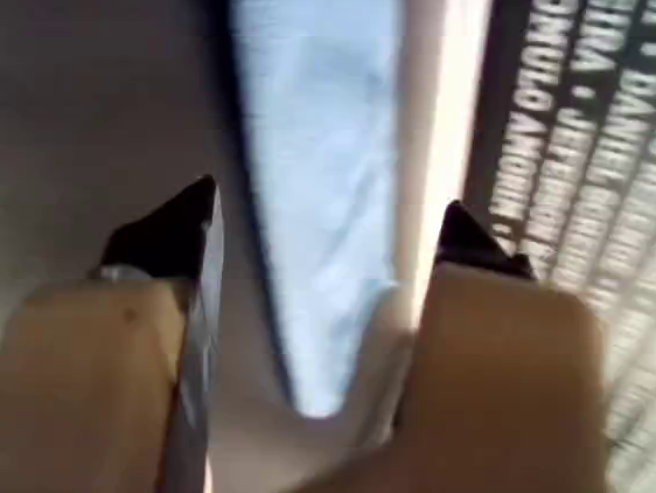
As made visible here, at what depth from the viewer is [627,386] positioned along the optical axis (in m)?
0.84

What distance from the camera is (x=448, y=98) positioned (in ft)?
1.77

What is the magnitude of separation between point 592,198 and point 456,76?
23.1 centimetres

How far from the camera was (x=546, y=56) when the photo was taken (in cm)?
56.4

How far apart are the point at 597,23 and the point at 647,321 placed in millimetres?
386

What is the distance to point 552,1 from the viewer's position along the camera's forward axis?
0.53 metres

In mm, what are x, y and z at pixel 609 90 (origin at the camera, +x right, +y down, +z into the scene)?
(255, -141, 562)

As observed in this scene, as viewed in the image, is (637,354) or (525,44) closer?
(525,44)

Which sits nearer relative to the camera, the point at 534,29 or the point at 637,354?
the point at 534,29

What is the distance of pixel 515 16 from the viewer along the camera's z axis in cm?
55.0

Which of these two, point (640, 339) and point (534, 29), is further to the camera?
point (640, 339)

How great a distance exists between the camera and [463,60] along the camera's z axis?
51.8 centimetres

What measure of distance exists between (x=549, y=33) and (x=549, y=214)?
219 millimetres

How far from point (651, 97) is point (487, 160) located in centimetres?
17.6

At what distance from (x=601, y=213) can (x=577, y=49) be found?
19.4 centimetres

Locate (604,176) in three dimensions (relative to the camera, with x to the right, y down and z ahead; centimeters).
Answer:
(27.9, -7.0, 62.9)

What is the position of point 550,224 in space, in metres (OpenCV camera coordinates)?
(0.253, -0.025, 0.705)

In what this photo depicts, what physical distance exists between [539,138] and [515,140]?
0.082 feet

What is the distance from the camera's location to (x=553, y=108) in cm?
59.9

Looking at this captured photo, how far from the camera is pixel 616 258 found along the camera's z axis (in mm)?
697

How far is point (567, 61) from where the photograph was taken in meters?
0.56
